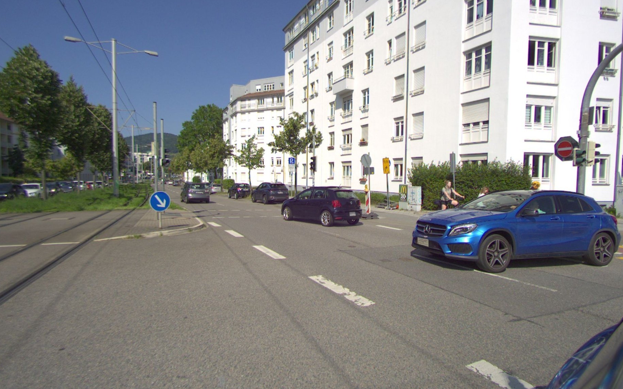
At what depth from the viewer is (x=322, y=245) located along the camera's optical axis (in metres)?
8.53

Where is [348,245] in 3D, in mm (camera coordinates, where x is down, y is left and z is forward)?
(1258, -953, 8631)

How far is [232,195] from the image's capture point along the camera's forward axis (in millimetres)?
34453

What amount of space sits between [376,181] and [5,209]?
22171 mm

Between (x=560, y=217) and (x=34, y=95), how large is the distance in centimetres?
2672

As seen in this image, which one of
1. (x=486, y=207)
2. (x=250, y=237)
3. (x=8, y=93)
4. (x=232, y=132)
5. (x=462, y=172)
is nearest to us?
(x=486, y=207)

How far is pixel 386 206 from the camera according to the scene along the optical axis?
20919mm

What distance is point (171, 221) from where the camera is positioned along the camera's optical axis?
40.9 ft

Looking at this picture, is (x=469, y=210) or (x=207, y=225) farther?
(x=207, y=225)

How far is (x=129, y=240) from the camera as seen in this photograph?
8.39 m

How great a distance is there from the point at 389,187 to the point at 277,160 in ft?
131

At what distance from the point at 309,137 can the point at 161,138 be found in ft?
34.7

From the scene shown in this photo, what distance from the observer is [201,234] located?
978 cm

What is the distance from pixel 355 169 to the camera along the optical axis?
28.9 metres

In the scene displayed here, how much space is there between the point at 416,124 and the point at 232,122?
53105 millimetres

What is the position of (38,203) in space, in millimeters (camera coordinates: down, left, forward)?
(521, 15602, 19227)

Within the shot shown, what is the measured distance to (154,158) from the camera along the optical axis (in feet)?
41.1

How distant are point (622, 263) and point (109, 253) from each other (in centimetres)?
1048

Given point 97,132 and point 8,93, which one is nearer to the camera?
point 8,93

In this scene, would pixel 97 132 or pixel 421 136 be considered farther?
pixel 97 132

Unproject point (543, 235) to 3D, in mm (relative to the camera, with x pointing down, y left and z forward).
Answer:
(748, -4404, 6408)

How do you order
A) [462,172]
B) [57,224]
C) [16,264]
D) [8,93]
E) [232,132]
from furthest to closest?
[232,132] → [8,93] → [462,172] → [57,224] → [16,264]

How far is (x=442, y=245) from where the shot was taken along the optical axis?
21.5ft
